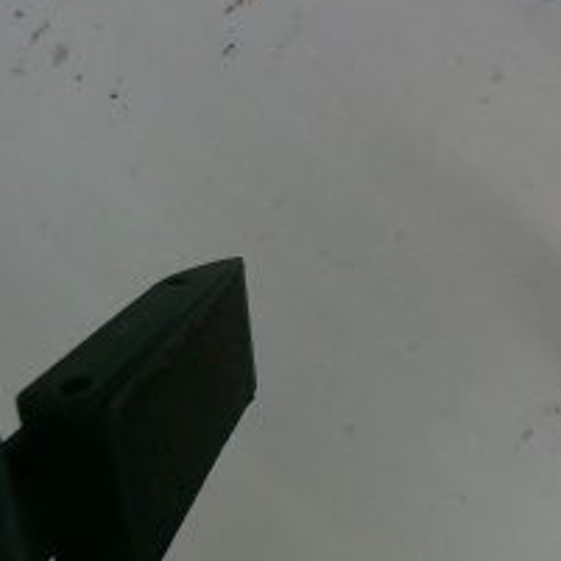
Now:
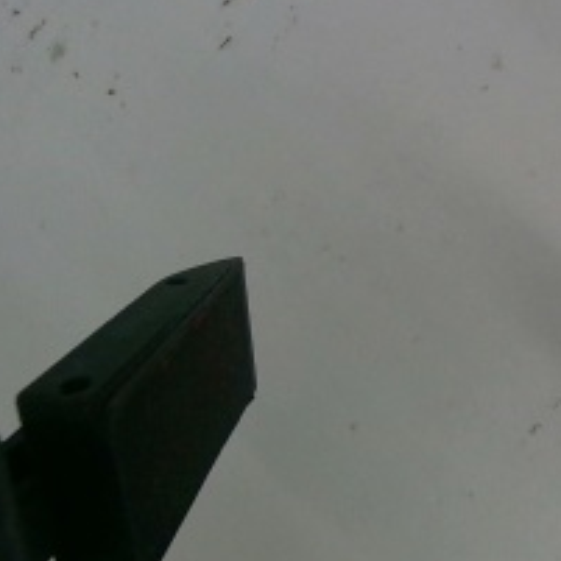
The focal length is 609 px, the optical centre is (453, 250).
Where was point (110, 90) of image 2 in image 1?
[112, 94]
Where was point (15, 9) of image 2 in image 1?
[18, 11]
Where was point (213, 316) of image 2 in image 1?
on the gripper
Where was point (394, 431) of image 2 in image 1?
[390, 434]
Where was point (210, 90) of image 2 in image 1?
[213, 96]
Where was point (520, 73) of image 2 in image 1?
[519, 86]
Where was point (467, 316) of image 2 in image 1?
[464, 323]
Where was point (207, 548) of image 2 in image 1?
[204, 547]
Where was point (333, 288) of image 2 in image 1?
[332, 294]
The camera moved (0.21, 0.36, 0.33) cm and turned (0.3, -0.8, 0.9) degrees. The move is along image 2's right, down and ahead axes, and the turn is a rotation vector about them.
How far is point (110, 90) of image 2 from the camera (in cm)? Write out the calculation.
Match in image 1: (112, 94)
Lens distortion: small
Corrected for the turn = (112, 94) rotated by (-0.3, 0.8, -0.9) degrees = (121, 104)
Shift in y = 104 - 90 = 14 px
Pixels from centre = 104 - 250 = -146 px
Depth = (focal length * move down - pixels from centre * move ahead) / shift = (609 * 0.36 - (-146) * 0.33) / 14 = (219.24 - (-48.18)) / 14 = 267.42 / 14 = 19.1 cm
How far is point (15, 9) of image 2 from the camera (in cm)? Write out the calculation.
Match in image 1: (18, 11)
Lens distortion: too large to triangulate
Depth by eye ~ 19.7 cm
